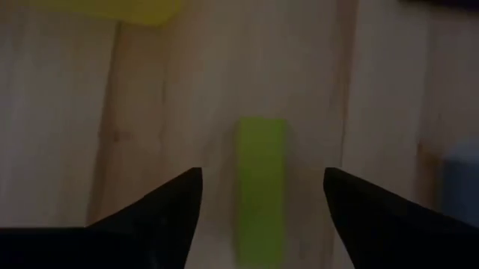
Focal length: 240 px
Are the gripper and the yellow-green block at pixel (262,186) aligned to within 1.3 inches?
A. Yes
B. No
A
